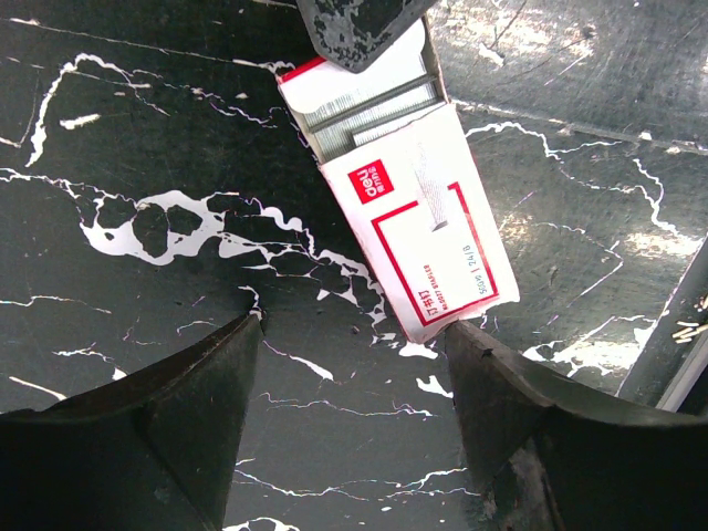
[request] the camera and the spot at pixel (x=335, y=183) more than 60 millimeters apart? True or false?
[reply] true
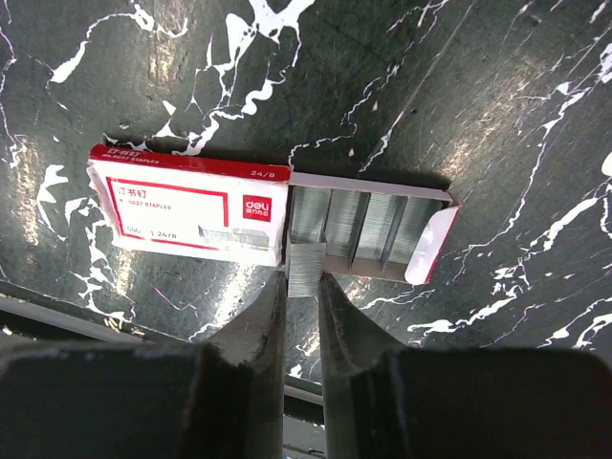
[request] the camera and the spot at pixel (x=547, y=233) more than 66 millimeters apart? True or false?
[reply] true
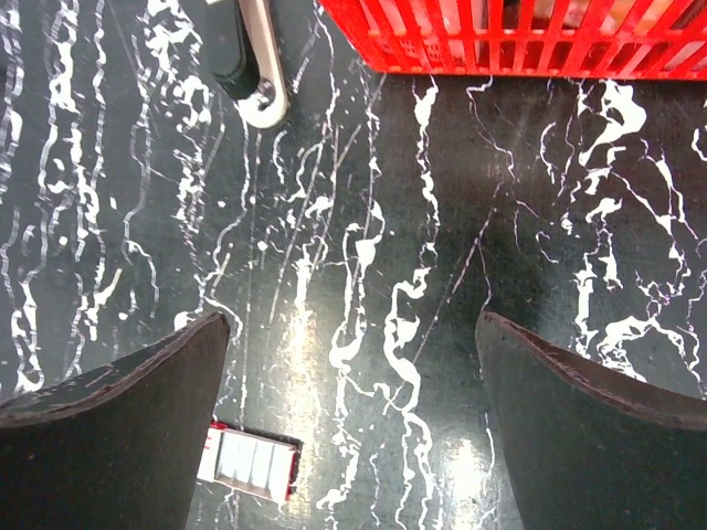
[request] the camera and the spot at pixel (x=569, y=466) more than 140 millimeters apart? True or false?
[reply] false
